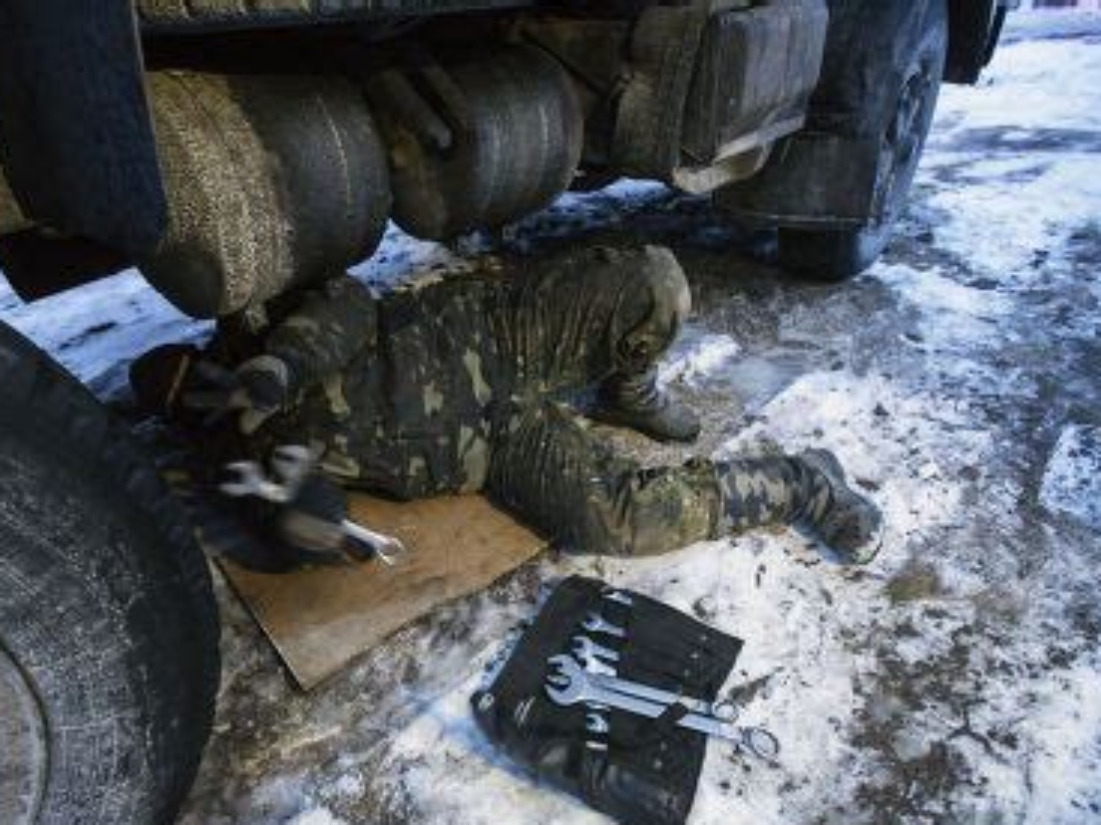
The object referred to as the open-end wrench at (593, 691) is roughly 0.3 meters long.
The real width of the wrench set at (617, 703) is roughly 0.3 meters.
